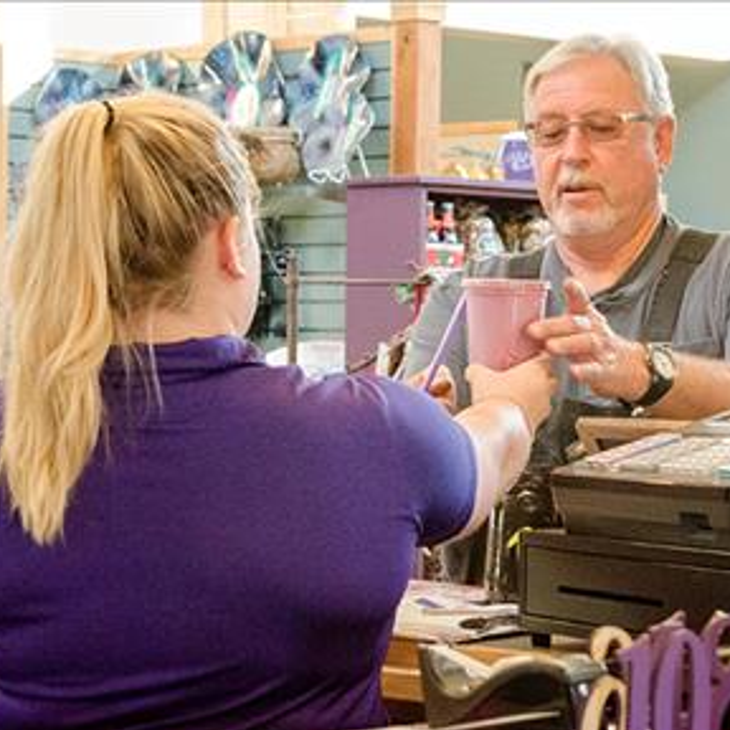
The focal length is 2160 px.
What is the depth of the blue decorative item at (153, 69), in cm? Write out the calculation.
Opposite edges: (120, 71), (187, 72)
Physical size: about 30.0 cm
Apparent size = sqrt((187 - 120)^2 + (72 - 71)^2) = 67 px
Depth = focal length * physical size / apparent size = 2160 * 30.0 / 67 = 967.2 cm
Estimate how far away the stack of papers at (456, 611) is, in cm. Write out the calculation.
Opposite edges: (396, 614), (519, 626)
Physical size: about 16.2 cm
Apparent size = sqrt((519 - 396)^2 + (626 - 614)^2) = 124 px
Depth = focal length * physical size / apparent size = 2160 * 16.2 / 124 = 282.2 cm
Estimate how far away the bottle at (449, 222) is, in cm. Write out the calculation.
Opposite edges: (447, 201), (450, 243)
Physical size: about 15.9 cm
Apparent size = sqrt((450 - 447)^2 + (243 - 201)^2) = 42 px
Depth = focal length * physical size / apparent size = 2160 * 15.9 / 42 = 817.7 cm
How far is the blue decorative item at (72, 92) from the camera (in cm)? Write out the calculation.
Opposite edges: (33, 116), (100, 82)
Physical size: about 34.8 cm
Apparent size = sqrt((100 - 33)^2 + (116 - 82)^2) = 75 px
Depth = focal length * physical size / apparent size = 2160 * 34.8 / 75 = 1002.2 cm
